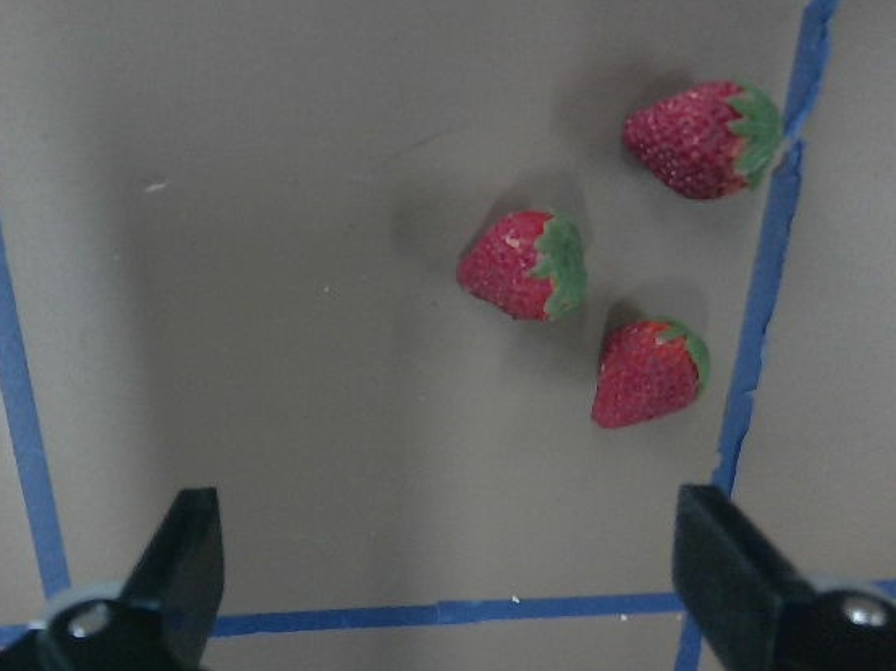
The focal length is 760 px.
> From the wrist camera, does the sharp strawberry at (654, 374) show up left or right of the gripper?
Right
> by how far is the sharp strawberry at (654, 374) above or below the gripper axis in the wrist cam image
Give it in cm.
Up 1.1 centimeters
> How far ahead, along the approach direction, is the sharp strawberry at (654, 374) from the gripper fingers, in cm?
Approx. 6.4 centimeters
